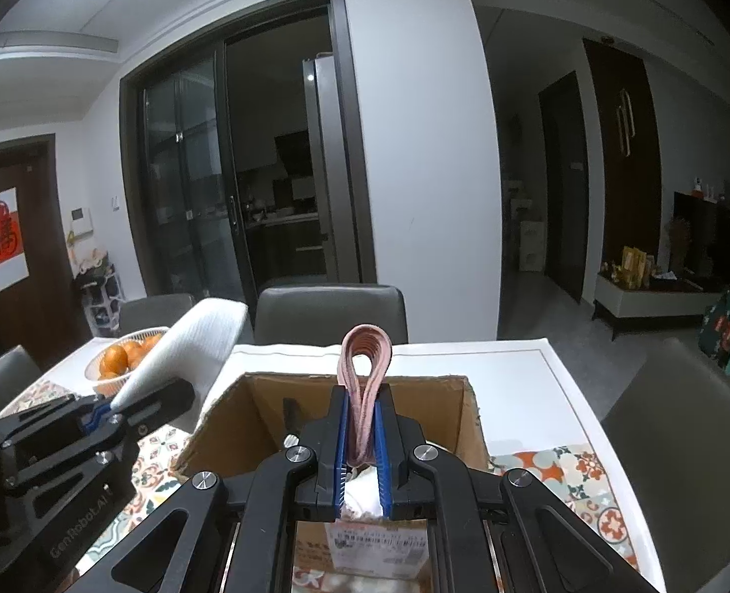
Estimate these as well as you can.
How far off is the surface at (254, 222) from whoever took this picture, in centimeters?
Roughly 341.1 centimeters from the viewpoint.
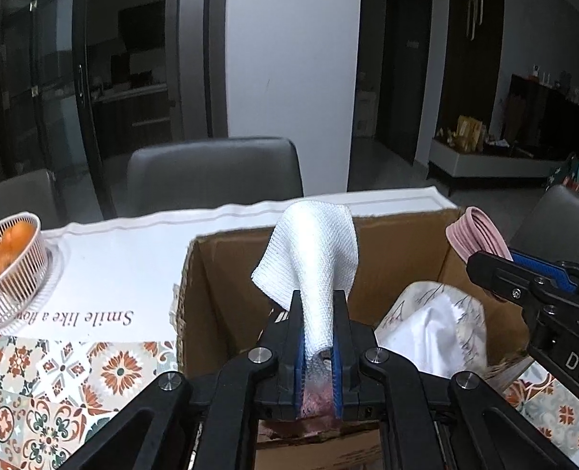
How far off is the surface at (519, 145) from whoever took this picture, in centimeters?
Roughly 209.8 centimeters from the viewpoint.
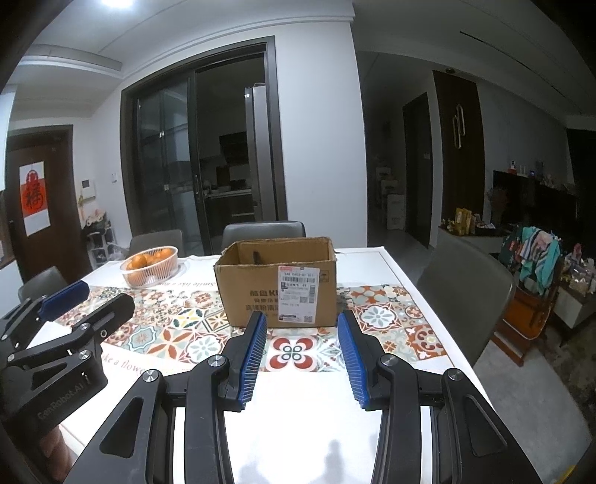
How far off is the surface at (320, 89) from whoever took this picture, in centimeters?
Roughly 128.8 centimeters from the viewpoint.
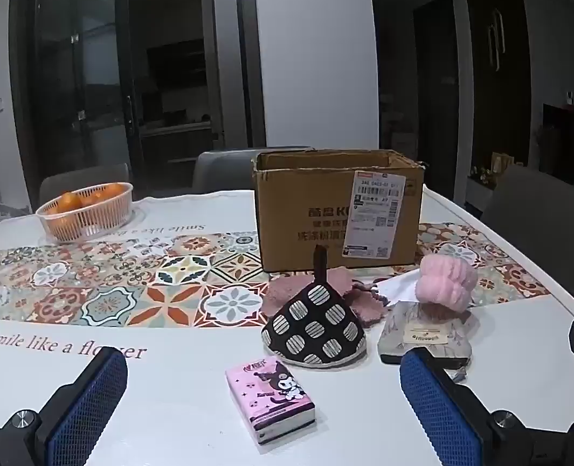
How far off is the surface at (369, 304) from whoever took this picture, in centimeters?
Roughly 36.1 centimeters from the viewpoint.
